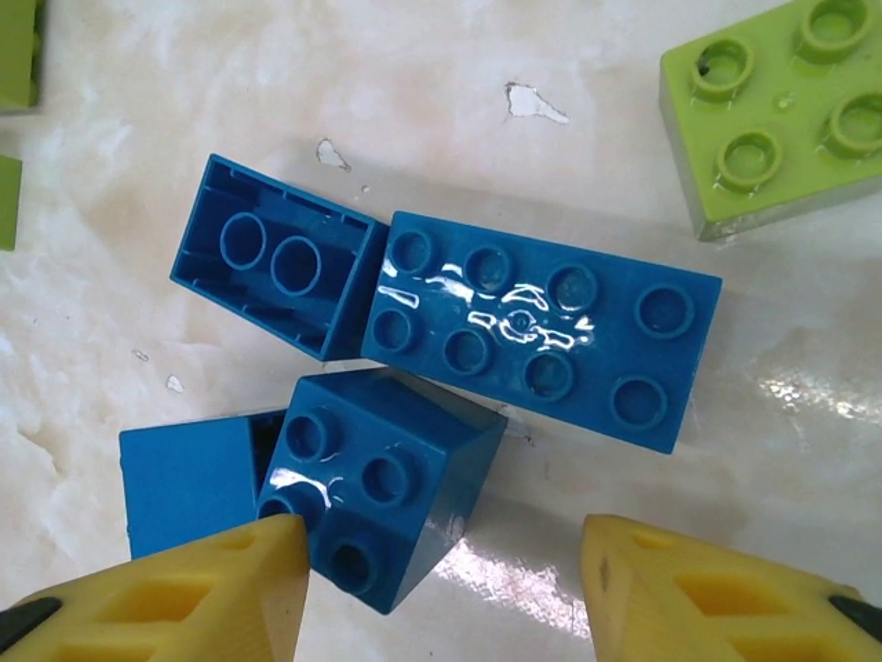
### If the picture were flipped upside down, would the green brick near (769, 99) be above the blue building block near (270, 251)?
no

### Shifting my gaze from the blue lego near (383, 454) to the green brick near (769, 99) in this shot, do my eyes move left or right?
right

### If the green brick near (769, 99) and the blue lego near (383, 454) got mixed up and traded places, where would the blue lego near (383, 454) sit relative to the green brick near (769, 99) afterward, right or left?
right

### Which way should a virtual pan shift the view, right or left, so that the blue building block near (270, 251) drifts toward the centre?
left

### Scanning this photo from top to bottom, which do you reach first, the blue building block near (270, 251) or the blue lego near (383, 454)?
the blue building block

